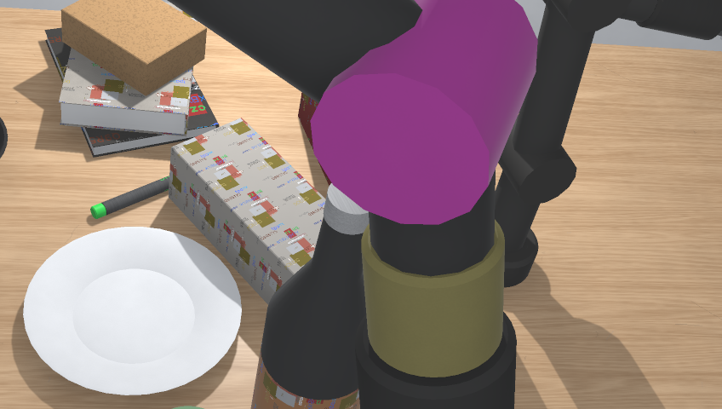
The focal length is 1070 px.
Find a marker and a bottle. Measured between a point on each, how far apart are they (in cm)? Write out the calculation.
Marker: at (130, 198), depth ≈ 97.7 cm
Bottle: at (317, 320), depth ≈ 65.5 cm
Difference across the image ≈ 19.9 cm
Depth difference = 97.7 - 65.5 = 32.2 cm
Distance = sqrt(difference across the image^2 + depth difference^2) = sqrt(19.9^2 + 32.2^2) = 37.9 cm
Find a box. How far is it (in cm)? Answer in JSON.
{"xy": [134, 39], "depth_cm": 102.1}
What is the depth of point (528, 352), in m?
0.94
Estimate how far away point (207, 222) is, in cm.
95.8
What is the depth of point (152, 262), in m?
0.93
